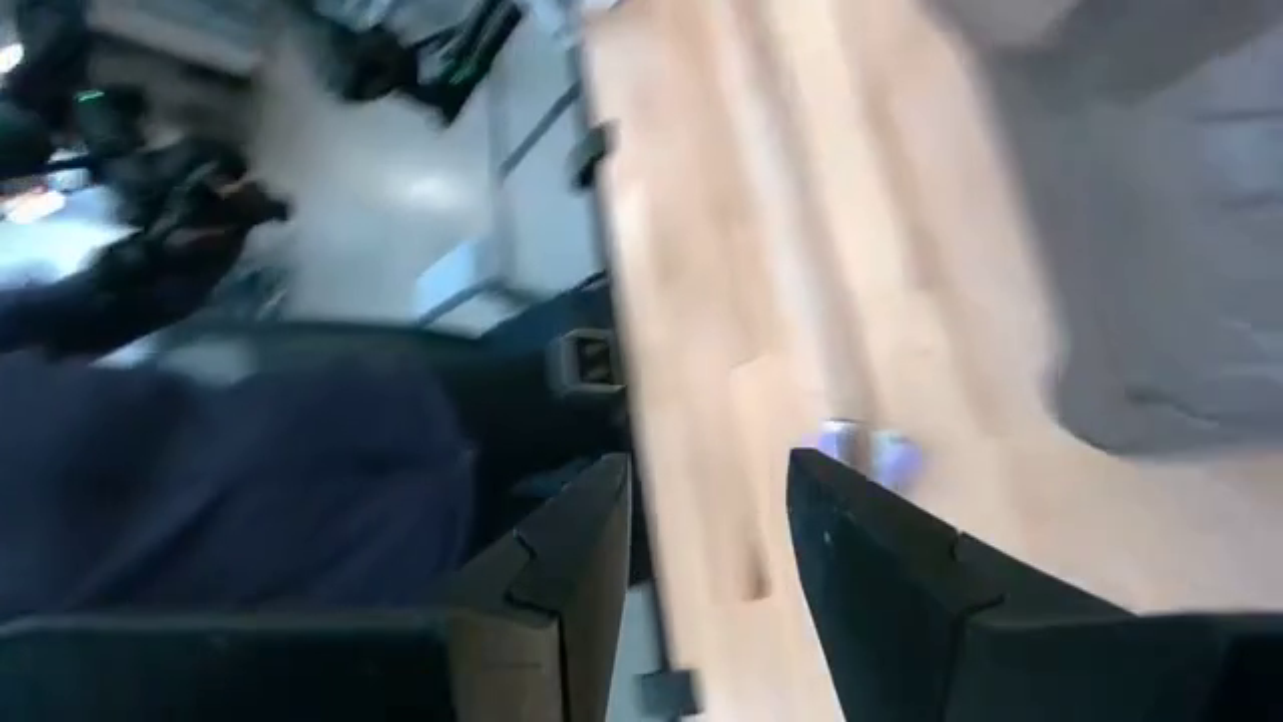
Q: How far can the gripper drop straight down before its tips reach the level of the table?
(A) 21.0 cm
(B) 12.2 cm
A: A
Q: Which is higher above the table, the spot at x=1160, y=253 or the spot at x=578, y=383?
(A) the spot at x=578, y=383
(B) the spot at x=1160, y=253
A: A
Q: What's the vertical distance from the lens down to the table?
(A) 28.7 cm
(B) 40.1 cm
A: A
